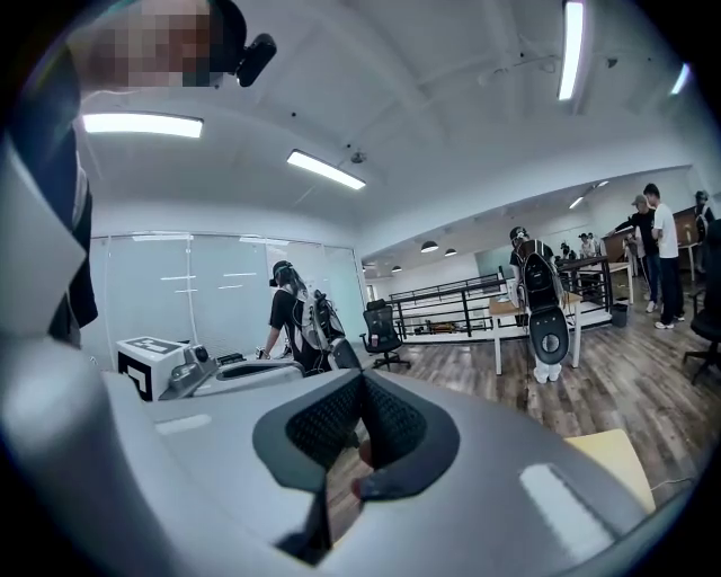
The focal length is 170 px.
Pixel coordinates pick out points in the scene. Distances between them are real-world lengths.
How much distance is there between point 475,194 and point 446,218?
24.46 inches

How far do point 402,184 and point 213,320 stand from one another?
150.93 inches

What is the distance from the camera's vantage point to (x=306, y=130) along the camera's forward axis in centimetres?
183.8

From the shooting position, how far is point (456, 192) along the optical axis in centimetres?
244.3

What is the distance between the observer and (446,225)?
8.787 feet

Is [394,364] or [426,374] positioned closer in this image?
[426,374]

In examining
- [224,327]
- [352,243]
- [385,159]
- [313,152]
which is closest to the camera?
[224,327]

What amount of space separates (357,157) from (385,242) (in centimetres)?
192.7

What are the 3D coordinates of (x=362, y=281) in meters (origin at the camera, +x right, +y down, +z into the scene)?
(-0.031, -0.101, 3.867)

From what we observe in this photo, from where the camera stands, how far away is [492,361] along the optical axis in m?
1.744

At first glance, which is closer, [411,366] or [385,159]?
[411,366]

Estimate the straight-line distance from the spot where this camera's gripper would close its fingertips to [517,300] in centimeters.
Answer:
191.9

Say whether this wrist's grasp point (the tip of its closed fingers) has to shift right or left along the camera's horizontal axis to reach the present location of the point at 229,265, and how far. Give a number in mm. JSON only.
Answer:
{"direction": "left", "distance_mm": 1744}

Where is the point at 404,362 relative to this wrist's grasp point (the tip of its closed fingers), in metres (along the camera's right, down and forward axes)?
(0.617, 1.078, 2.248)

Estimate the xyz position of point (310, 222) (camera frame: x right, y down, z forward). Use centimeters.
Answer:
(-99.7, -118.4, 301.7)

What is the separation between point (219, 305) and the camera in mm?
1709

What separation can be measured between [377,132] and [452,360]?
3.600m

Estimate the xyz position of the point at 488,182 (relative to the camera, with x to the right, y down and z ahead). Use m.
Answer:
(1.970, -1.638, 2.091)

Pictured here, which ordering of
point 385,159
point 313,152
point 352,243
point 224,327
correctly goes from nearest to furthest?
point 224,327, point 313,152, point 385,159, point 352,243

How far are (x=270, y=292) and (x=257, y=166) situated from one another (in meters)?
1.994

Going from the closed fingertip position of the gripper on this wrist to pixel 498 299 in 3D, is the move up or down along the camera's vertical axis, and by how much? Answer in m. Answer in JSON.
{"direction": "down", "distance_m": 0.123}

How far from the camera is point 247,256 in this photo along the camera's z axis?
6.840 ft

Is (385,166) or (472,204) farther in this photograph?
(385,166)

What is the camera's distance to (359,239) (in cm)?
391.4

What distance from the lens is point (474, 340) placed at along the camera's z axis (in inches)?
96.93

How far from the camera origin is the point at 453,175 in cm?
244.0

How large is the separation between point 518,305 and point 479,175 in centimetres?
219.3
